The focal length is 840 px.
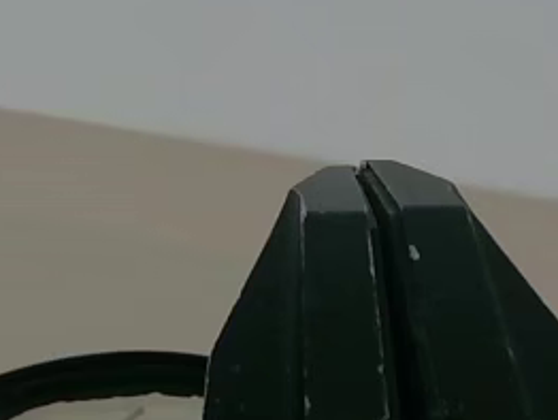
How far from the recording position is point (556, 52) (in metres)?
0.576

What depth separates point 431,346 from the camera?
0.221 feet

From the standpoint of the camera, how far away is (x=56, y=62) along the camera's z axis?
67.4 cm

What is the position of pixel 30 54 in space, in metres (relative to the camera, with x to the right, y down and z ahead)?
(-0.203, -0.127, 0.678)

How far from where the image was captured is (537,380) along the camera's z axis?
67mm

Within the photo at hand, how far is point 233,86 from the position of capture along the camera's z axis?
25.19 inches

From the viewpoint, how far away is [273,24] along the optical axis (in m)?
0.615

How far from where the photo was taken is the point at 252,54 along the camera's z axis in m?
0.627

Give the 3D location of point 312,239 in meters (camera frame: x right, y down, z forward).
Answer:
(0.003, 0.003, 0.078)

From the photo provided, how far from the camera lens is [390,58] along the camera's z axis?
603 mm

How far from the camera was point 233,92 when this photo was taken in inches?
25.25
